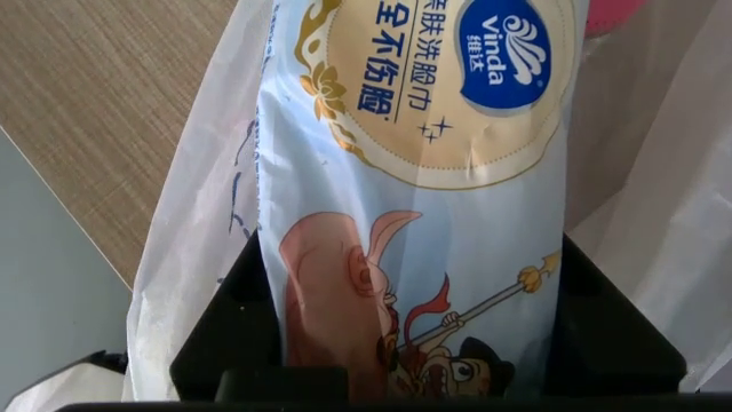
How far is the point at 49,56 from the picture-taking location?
0.636ft

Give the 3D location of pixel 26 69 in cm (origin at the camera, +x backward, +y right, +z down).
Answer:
(-19.2, -17.5, -7.0)

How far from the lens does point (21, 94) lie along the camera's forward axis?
190 mm

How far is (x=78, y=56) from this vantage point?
0.637 ft

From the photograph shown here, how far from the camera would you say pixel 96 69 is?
193mm

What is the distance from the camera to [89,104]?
0.621 feet

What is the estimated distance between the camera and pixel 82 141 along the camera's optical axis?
186 millimetres

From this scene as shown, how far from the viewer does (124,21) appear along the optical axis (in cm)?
19.8

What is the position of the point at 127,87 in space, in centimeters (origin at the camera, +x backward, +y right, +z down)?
(-19.1, -12.2, -6.0)

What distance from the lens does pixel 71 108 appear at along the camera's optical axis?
0.19 metres

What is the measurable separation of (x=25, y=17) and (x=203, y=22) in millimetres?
94
